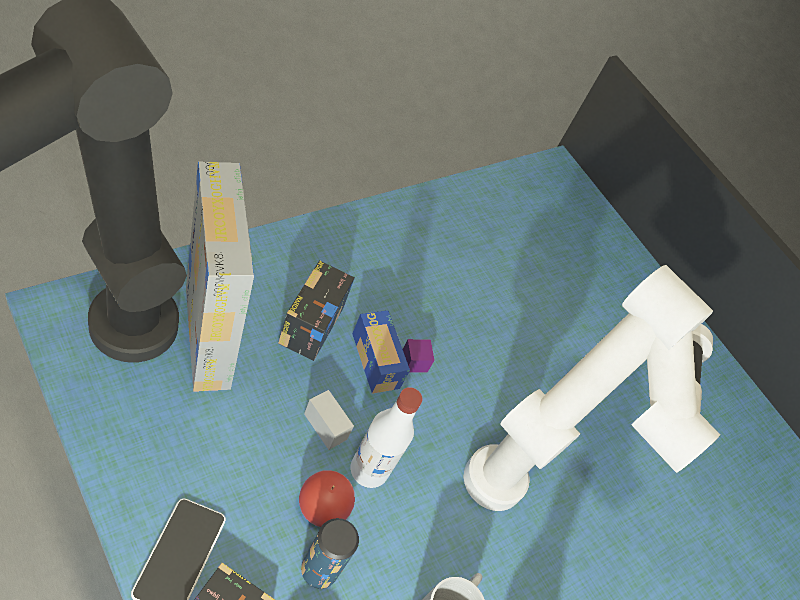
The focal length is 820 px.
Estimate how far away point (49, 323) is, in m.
1.240
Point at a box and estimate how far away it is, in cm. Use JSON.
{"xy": [380, 351], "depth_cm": 129.3}
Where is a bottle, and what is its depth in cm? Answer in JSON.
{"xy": [386, 440], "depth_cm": 111.0}
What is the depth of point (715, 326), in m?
1.587
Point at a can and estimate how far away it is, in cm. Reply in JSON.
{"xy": [329, 552], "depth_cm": 101.9}
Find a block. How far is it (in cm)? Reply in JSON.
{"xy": [328, 419], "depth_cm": 121.8}
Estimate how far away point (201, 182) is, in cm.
108.3
